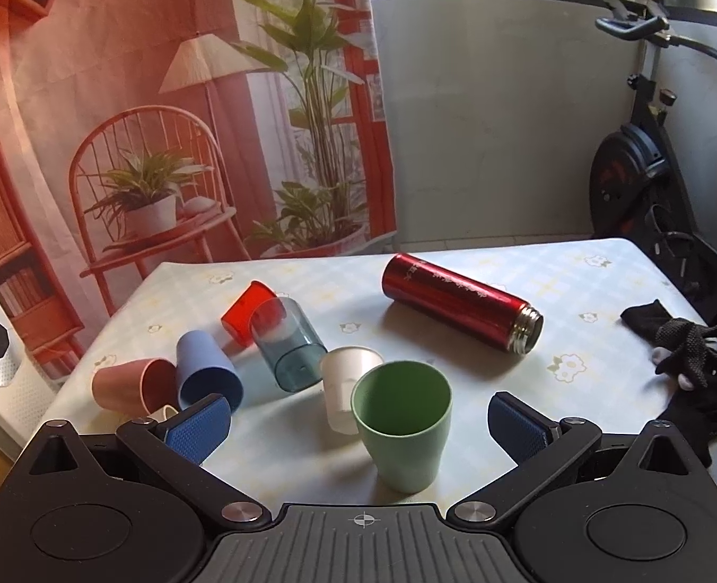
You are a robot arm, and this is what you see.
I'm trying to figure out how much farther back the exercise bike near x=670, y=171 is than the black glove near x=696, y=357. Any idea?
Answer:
About 48.4 centimetres.
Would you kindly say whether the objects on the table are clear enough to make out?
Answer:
Yes, the objects on the table are reasonably sharp and well enough lit to make out.
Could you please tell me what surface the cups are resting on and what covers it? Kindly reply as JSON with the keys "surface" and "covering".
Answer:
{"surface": "table", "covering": "pale cloth with a floral pattern"}
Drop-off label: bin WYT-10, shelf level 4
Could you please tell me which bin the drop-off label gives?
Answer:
The drop-off label gives bin WYT-10.
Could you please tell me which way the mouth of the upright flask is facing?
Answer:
The flask isn't upright; it is lying on its side with its metal mouth pointing to the right and towards the camera.
